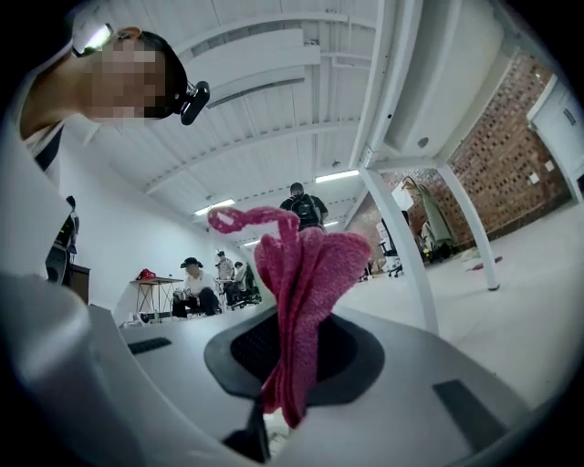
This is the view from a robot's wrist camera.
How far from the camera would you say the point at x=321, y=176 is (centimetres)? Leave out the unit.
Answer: 302
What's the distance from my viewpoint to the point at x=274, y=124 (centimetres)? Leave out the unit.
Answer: 205
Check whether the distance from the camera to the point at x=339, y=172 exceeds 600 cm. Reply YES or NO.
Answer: NO
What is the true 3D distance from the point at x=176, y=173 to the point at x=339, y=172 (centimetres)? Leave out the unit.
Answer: 362
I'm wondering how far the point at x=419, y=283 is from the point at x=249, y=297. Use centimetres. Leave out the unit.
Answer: 325
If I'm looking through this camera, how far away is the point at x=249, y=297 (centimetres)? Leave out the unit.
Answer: 290
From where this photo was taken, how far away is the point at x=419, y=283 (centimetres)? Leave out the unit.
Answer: 31
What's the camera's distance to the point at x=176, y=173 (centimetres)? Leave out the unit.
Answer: 217
